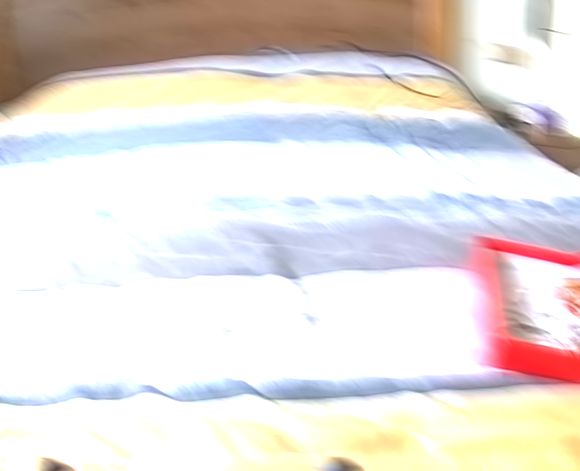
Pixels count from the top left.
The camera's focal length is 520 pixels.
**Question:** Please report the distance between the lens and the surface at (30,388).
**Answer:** 0.414 m.

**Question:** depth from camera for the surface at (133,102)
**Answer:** 1.489 m.

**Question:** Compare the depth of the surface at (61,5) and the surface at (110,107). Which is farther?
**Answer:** The surface at (61,5).

